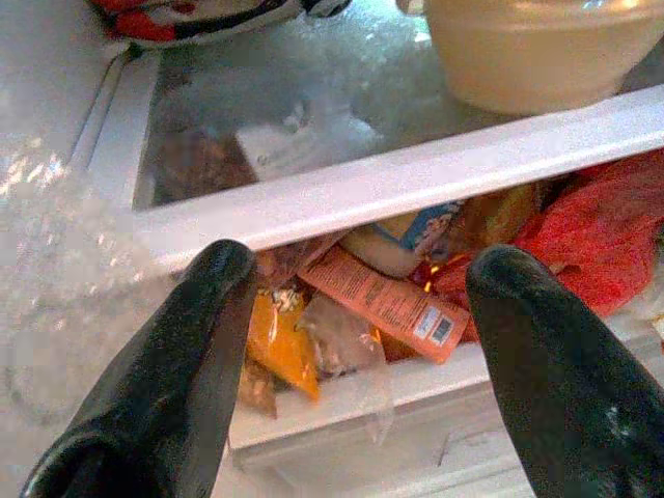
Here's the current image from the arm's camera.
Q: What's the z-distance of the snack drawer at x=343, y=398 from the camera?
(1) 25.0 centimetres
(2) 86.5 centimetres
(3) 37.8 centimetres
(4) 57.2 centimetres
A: (3)
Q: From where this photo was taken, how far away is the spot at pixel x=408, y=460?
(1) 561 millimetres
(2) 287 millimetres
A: (1)
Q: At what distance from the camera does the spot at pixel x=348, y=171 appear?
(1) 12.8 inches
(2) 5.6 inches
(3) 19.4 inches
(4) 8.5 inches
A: (4)
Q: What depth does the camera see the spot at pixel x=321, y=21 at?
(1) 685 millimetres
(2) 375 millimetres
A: (2)
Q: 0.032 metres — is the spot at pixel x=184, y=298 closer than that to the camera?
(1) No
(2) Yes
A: (1)
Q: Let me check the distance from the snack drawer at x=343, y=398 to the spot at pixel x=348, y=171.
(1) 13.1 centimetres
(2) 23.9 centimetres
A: (2)
